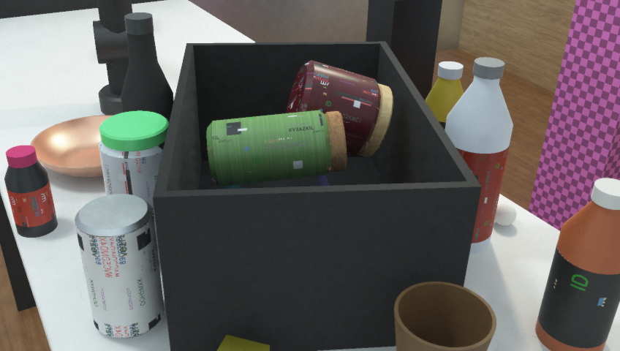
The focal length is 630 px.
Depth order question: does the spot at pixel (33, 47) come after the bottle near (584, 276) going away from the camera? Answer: Yes
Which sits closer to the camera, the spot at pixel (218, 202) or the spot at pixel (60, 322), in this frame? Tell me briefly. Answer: The spot at pixel (218, 202), I think.
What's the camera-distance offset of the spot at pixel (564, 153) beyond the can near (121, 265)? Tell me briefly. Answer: Roughly 1.463 meters.
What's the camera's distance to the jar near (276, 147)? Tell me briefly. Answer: The jar near (276, 147) sits about 0.596 meters away.
